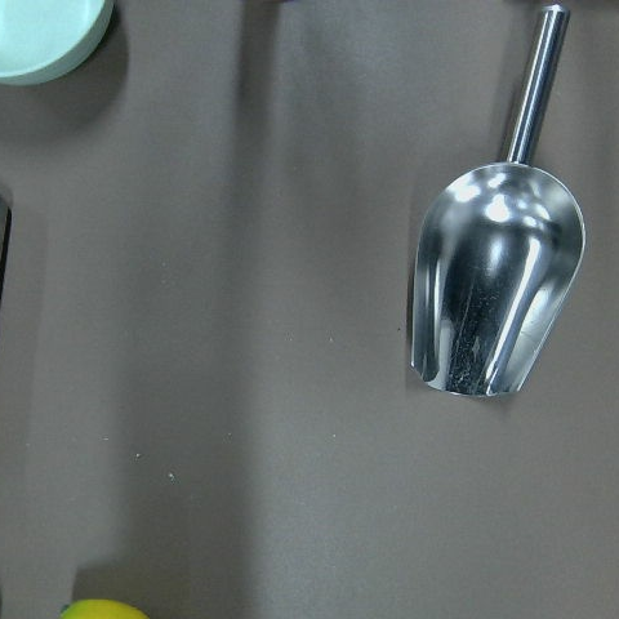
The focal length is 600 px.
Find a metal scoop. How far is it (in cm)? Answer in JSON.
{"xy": [503, 235], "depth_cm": 36.5}
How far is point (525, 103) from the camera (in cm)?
34.9
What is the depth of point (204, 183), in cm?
40.8
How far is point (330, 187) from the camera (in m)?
0.402
